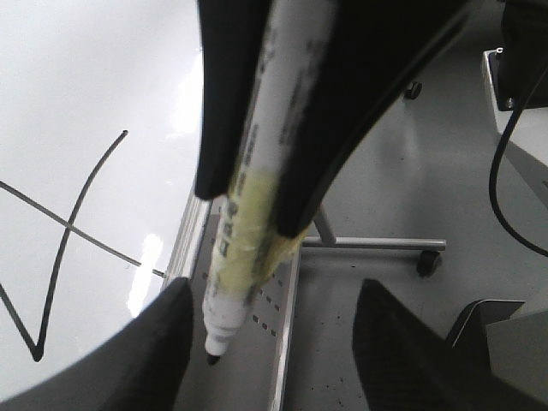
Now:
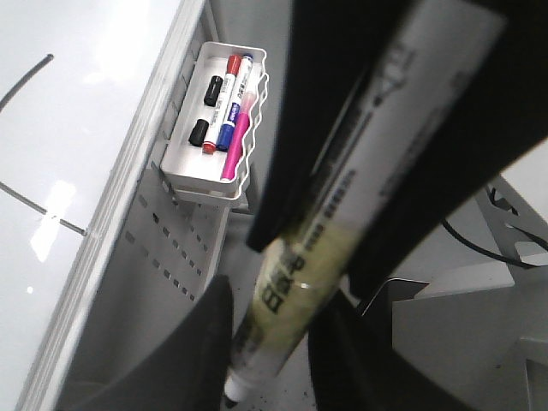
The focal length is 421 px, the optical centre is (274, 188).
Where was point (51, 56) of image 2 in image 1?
[126, 132]
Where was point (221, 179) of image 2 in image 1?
hidden
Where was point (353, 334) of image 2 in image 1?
on the gripper
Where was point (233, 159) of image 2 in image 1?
hidden
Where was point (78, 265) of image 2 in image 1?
hidden
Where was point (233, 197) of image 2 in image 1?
hidden
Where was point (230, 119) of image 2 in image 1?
hidden
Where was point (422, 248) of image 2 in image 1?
[514, 265]
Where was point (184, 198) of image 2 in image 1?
hidden
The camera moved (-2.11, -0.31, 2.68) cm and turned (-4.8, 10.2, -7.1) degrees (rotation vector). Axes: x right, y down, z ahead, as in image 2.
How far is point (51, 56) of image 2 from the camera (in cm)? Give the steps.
In image 1: (126, 132)
Lens distortion: small
With the camera's turn undone = (126, 132) rotated by (4.8, -10.2, 7.1) degrees = (43, 65)
Disparity in y = 65 - 56 = 9 px, too small to triangulate
Depth by eye ≈ 28.4 cm
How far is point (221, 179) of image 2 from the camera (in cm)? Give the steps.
In image 1: hidden, so can't triangulate
Depth by eye ≈ 46.7 cm
